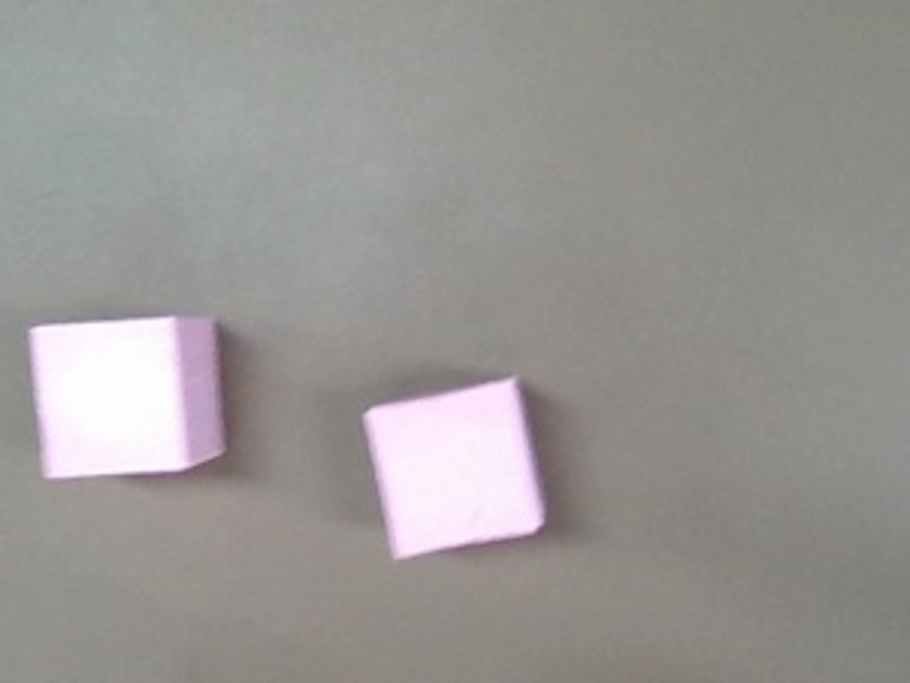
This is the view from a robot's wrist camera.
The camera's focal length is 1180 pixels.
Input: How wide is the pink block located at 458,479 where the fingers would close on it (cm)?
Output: 6.4
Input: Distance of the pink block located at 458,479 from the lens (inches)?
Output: 18.8
